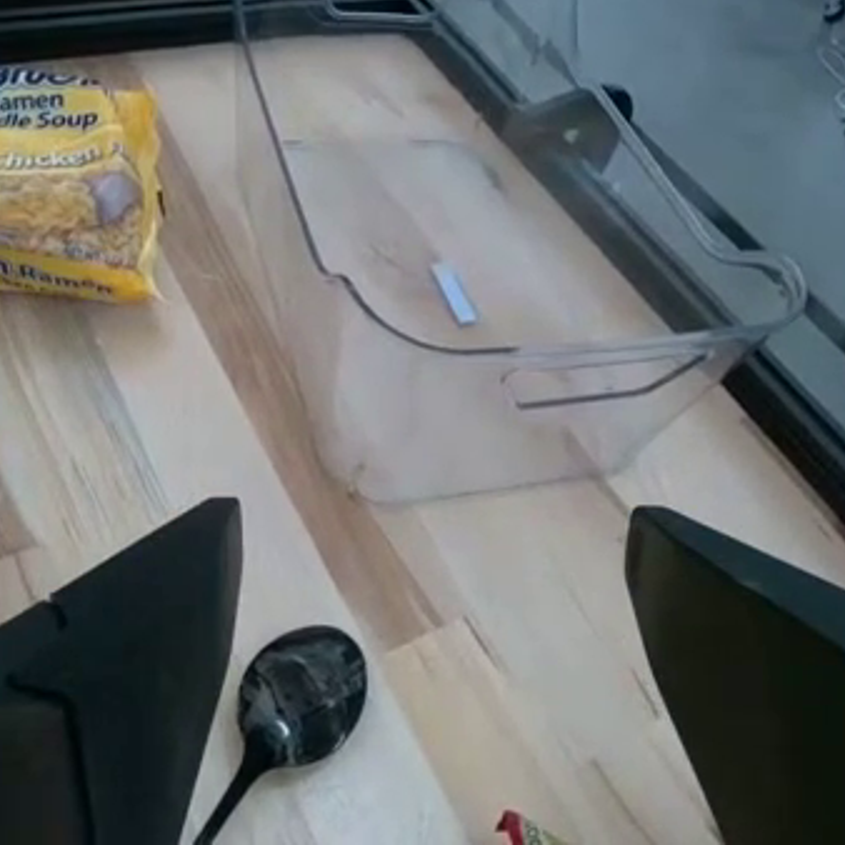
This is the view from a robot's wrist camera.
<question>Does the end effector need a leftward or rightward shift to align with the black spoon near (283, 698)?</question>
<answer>left</answer>
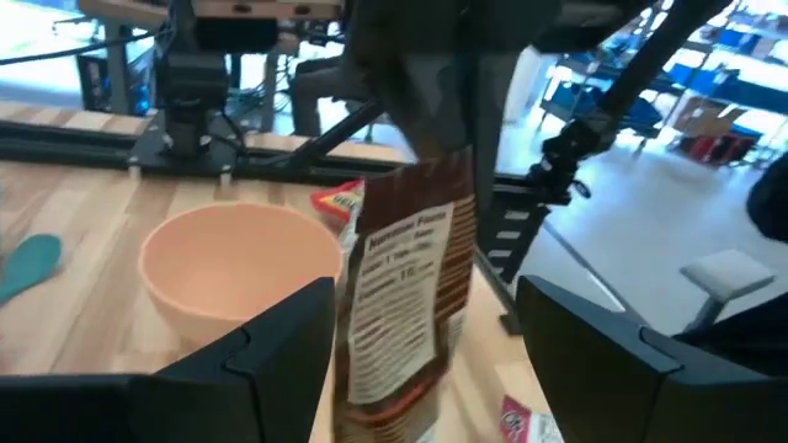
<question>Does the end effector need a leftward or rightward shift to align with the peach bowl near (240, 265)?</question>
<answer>left</answer>
